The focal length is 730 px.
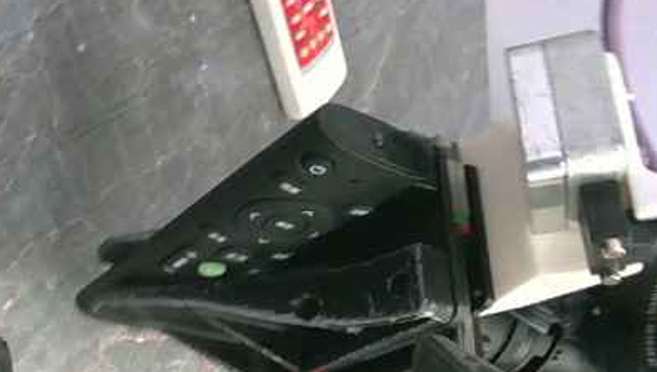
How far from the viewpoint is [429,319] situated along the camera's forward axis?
214 millimetres

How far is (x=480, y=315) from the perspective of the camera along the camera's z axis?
0.788ft

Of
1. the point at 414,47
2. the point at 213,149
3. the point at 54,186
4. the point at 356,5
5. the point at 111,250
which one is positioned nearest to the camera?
the point at 111,250

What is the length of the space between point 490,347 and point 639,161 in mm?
89

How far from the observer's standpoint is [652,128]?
70.0cm

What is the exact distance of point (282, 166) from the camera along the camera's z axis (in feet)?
0.65

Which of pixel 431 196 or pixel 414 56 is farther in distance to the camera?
pixel 414 56

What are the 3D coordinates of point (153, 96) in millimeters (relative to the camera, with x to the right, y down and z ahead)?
(-81, -41, 330)

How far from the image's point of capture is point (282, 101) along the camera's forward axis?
41.7 cm

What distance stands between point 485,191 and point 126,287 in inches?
4.81

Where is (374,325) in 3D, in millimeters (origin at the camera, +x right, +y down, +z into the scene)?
(14, 45, 232)

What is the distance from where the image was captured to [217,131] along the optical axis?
373 millimetres

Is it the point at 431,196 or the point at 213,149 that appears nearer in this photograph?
the point at 431,196

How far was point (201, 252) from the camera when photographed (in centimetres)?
22.9

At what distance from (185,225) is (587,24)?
1.831 ft

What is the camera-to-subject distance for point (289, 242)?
22.7 cm

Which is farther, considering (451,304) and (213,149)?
(213,149)

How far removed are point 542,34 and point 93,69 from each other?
50.9cm

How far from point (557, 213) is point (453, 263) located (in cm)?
3.4

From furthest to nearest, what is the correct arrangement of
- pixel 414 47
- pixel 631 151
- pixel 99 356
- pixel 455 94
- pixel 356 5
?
pixel 455 94 → pixel 414 47 → pixel 356 5 → pixel 99 356 → pixel 631 151

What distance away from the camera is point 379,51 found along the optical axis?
0.52 metres

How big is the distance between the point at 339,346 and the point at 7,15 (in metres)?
0.17

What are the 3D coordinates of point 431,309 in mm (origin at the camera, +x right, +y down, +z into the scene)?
(29, 35, 211)
